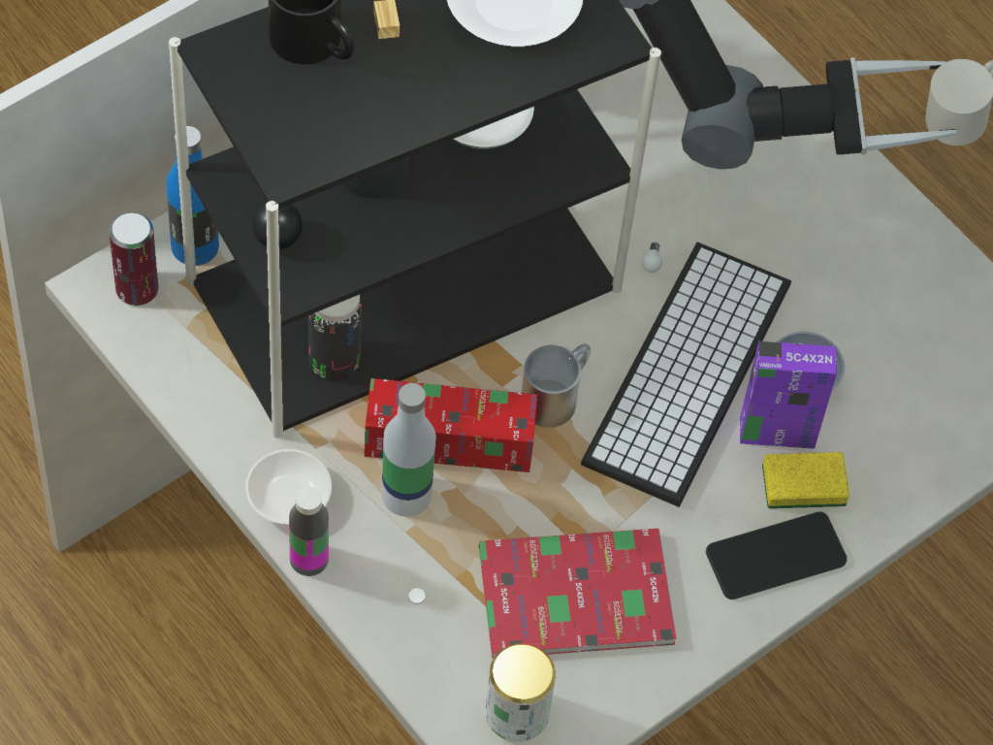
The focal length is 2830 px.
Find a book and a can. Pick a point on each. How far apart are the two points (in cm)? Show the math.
Book: pixel (577, 592), depth ≈ 331.1 cm
Can: pixel (134, 258), depth ≈ 341.1 cm
Difference across the image ≈ 66.1 cm
Depth difference = 341.1 - 331.1 = 10.0 cm
Total distance = √(difference across the image² + depth difference²) = √(66.1² + 10.0²) = 66.9 cm
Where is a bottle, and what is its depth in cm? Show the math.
Position in the image: (308, 533)
Edges: (289, 531), (328, 531)
Span in the image = 328 - 289 = 39 px
True span ≈ 4.4 cm
Depth = focal length × true span / span in the image = 2830 × 4.4 / 39 = 319.3 cm
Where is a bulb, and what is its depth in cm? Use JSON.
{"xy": [652, 259], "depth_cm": 355.1}
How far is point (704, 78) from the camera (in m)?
3.46
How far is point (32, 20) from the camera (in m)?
4.74
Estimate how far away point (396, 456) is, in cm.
325.5
